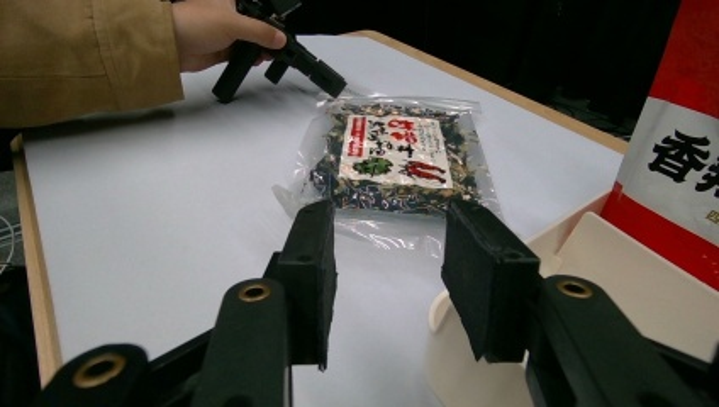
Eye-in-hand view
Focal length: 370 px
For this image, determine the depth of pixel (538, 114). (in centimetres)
Roughly 49.5 cm.
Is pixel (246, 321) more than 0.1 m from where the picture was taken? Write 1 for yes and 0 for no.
0
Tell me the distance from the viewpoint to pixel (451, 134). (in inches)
15.1 in, roughly.
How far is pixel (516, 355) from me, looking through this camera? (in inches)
3.0 in, roughly.
